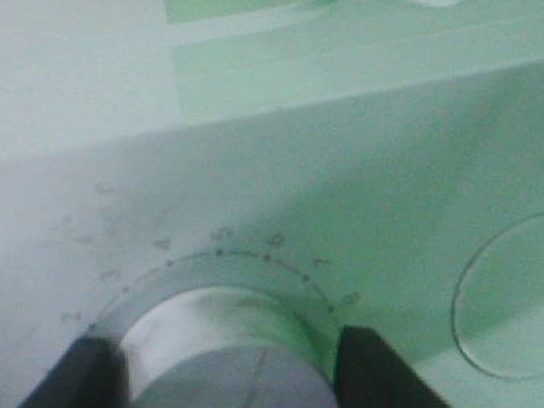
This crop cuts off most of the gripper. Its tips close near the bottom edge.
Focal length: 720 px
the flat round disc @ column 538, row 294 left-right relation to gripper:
right
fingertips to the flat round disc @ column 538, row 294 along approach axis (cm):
1.6
